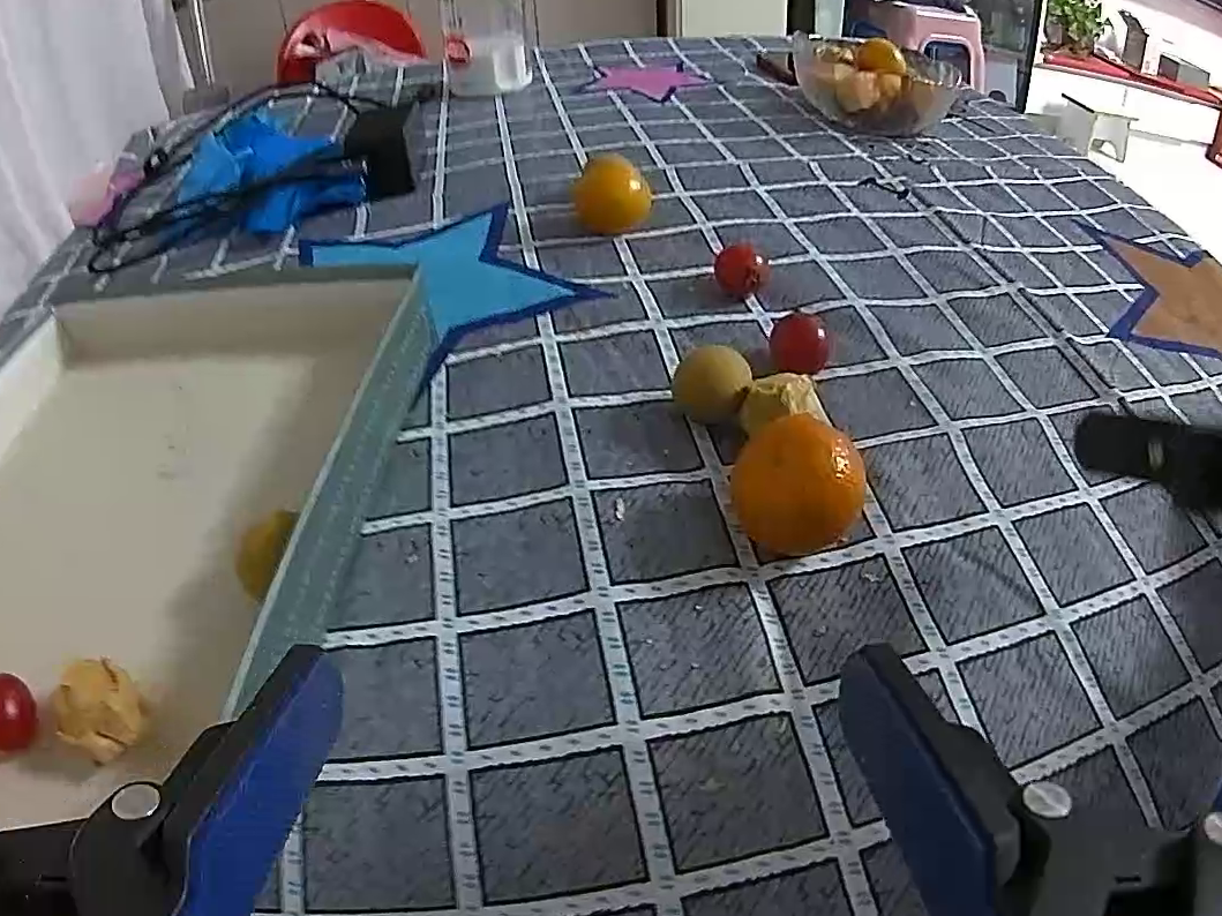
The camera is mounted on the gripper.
Is `depth(the blue star at (x=474, y=288)) - depth(the pink star at (x=615, y=80))` positive or negative?
Answer: negative
Suppose a leash fixed at the camera lets a toy go as far as the yellow fruit at (x=608, y=195) at most. Could the toy get to the pink star at (x=615, y=80)?
Answer: no
